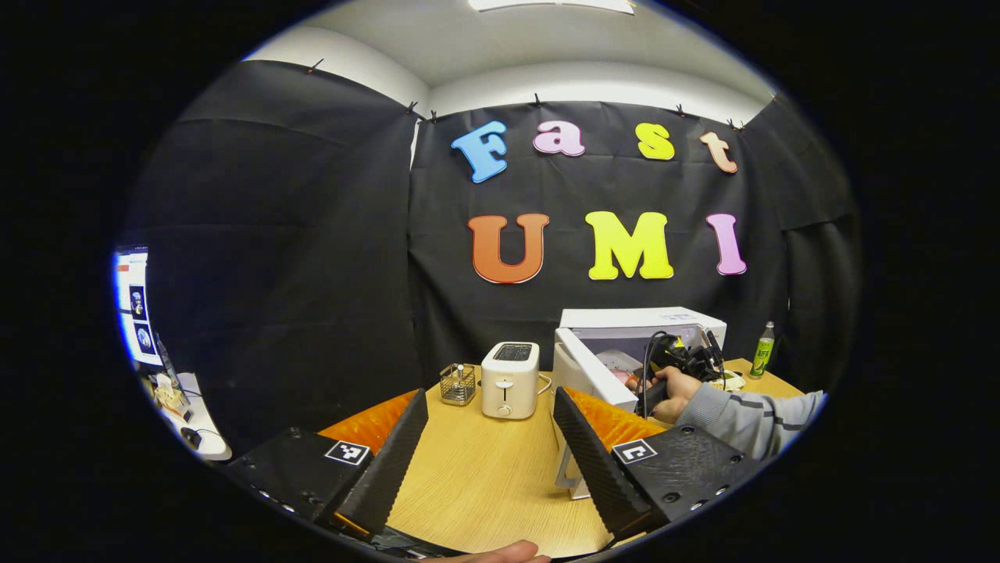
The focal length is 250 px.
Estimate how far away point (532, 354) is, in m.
0.563
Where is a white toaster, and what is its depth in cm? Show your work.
Location: (508, 380)
Endpoints: (480, 379), (537, 381)
Size in pixels = √((537 - 480)² + (381 - 379)²) = 57 px
True size ≈ 11.9 cm
Depth = focal length · true size / size in pixels = 250 · 11.9 / 57 = 52.2 cm
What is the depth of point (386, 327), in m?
0.838
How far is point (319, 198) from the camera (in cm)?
60.5
